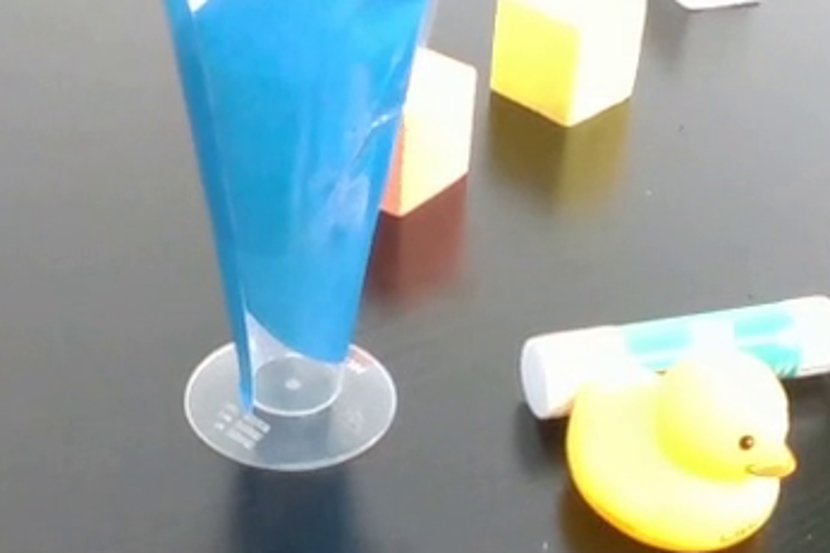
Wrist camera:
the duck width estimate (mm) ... 48
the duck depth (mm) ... 308
